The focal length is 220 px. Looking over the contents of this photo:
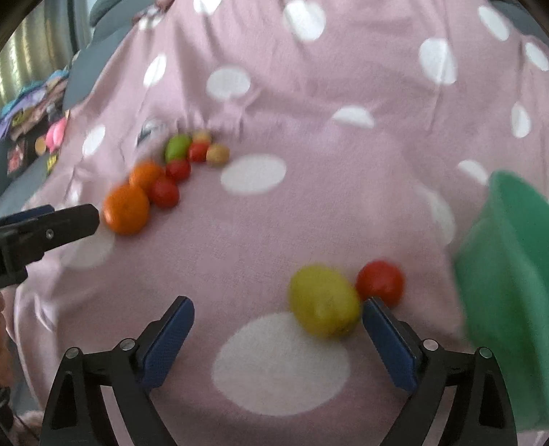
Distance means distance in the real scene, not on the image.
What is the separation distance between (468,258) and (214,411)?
6.57 inches

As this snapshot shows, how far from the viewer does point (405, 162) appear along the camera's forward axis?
184 mm

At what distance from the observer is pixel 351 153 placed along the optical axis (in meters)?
0.23

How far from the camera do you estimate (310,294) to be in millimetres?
115

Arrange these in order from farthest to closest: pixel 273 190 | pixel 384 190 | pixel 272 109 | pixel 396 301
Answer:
pixel 272 109 > pixel 273 190 > pixel 384 190 > pixel 396 301

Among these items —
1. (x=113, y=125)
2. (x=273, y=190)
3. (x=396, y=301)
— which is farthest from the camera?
(x=113, y=125)

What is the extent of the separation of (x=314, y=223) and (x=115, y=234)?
0.611 feet

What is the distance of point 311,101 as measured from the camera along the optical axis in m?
0.30

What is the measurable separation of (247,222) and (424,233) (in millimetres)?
138

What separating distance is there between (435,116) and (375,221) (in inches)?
9.06

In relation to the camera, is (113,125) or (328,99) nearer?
(328,99)

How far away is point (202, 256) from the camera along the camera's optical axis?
16.4cm

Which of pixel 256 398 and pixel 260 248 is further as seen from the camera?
pixel 260 248

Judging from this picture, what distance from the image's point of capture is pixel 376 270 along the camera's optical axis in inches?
4.68

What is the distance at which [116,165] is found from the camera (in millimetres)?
275

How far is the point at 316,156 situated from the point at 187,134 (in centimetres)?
17.8

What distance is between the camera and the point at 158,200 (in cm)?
19.1

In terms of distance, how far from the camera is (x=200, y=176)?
0.775 feet

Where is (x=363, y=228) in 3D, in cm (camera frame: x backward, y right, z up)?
(-17.2, 7.2, -0.4)

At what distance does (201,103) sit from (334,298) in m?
0.30

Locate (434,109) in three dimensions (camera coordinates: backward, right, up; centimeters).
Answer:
(-23.3, 23.2, 17.2)

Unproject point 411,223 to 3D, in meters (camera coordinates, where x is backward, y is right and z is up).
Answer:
(-0.140, 0.099, 0.001)

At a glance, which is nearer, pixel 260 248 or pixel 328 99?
pixel 260 248
